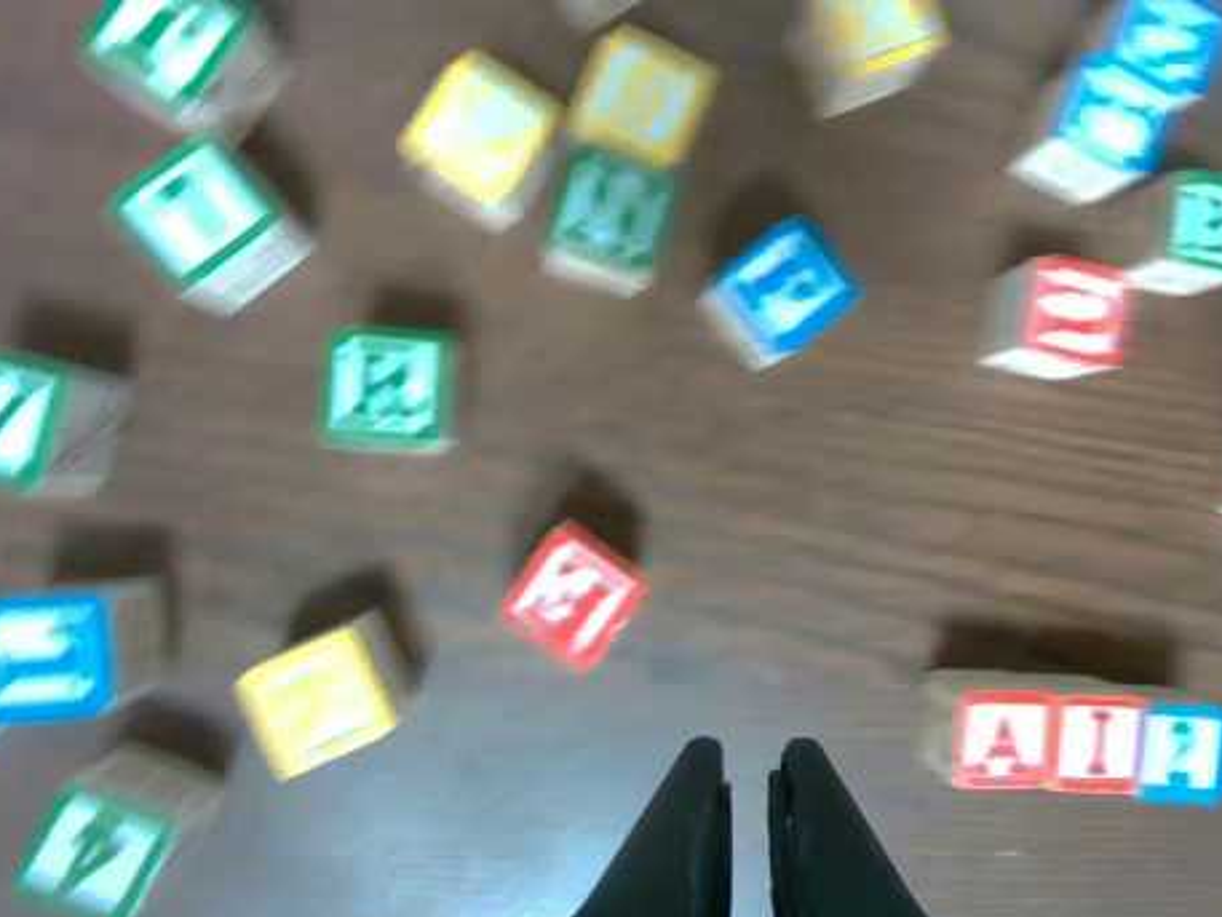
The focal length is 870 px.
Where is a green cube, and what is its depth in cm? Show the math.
Position in the image: (616, 201)
Endpoints: (558, 205), (664, 240)
Size in the image = √((664 - 558)² + (240 - 205)²) = 112 px
Real size ≈ 3.0 cm
Distance = focal length · real size / size in the image = 870 · 3.0 / 112 = 23.3 cm
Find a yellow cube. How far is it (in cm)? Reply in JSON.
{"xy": [645, 89], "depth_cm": 24.2}
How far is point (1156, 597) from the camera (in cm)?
30.3
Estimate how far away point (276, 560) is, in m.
0.253
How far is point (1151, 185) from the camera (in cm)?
30.2
